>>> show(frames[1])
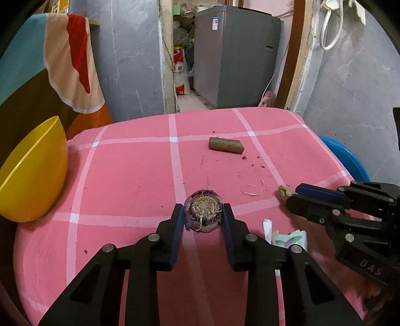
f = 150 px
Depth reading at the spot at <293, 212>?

4.5 in

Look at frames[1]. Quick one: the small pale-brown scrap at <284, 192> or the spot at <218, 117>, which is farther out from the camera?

The spot at <218, 117>

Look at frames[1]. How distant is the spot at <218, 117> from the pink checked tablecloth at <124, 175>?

6.1 in

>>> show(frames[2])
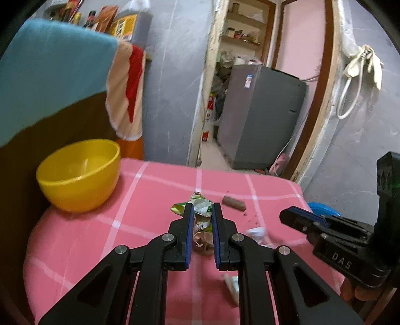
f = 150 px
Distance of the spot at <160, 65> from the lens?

18.3 in

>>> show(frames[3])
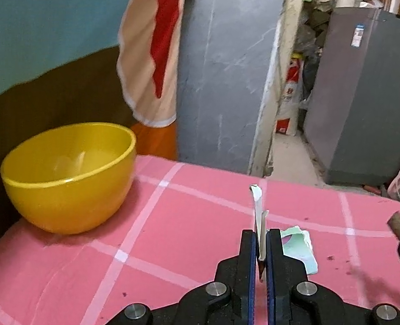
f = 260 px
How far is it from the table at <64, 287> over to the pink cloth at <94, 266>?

1.2 in

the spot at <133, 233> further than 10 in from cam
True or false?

False

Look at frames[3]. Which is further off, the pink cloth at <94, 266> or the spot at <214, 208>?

The spot at <214, 208>

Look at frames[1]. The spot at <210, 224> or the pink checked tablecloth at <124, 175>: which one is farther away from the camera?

The pink checked tablecloth at <124, 175>

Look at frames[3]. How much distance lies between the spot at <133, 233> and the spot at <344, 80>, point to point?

42.7 in

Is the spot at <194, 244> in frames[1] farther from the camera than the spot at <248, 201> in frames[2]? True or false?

False

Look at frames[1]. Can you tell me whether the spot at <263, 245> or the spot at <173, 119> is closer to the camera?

The spot at <263, 245>

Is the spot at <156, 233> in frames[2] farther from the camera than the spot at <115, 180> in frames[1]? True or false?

True

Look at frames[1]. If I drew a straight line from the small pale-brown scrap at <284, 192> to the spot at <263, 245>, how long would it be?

2.9 in

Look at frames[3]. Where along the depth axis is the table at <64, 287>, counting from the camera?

6.4 in

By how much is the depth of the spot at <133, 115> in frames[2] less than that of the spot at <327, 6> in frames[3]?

35.0 in

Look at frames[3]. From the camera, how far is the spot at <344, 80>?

37.8 in

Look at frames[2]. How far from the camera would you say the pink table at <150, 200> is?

8.3 in

